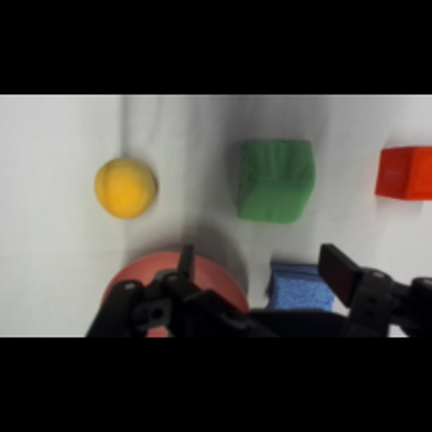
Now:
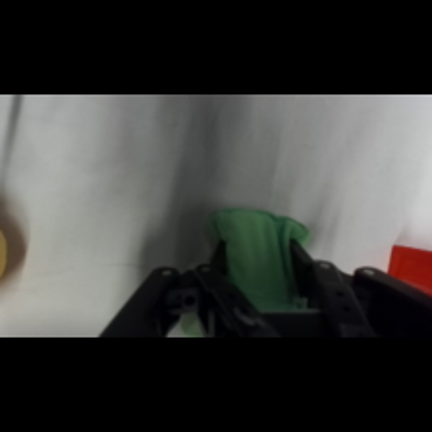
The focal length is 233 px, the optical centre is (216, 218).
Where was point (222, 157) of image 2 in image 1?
[251, 112]
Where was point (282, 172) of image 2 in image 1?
[291, 113]
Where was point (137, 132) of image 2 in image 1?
[201, 109]
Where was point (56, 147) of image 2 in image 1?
[163, 127]
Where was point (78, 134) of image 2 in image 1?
[171, 117]
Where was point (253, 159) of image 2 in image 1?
[270, 109]
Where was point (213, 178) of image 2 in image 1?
[247, 126]
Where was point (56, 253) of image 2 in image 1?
[173, 183]
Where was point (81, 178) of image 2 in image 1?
[177, 141]
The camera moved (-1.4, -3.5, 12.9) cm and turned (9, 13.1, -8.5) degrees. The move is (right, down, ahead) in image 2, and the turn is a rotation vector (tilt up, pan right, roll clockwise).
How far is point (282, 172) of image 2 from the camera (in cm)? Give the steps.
Same point in image 1: (291, 113)
Lens distortion: small
Corrected for the turn = (291, 113) rotated by (-9, -13.1, 8.5) degrees = (244, 165)
Parallax in x = 244 - 282 = -38 px
Pixels from centre = 244 - 216 = 28 px
Depth = (focal length * move right - pixels from centre * move ahead) / parallax = (233 * (-1.4) - 28 * 12.9) / (-38) = (-326.2 - 361.2) / (-38) = -687.4 / (-38) = 18.1 cm
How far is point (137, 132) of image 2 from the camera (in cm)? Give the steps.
Same point in image 1: (201, 109)
Lens distortion: small
Corrected for the turn = (201, 109) rotated by (-9, -13.1, 8.5) degrees = (162, 143)
Parallax in x = 162 - 137 = 25 px
Pixels from centre = 162 - 216 = -54 px
Depth = (focal length * move right - pixels from centre * move ahead) / parallax = (233 * (-1.4) - (-54) * 12.9) / 25 = (-326.2 - (-696.6)) / 25 = 370.4 / 25 = 14.8 cm
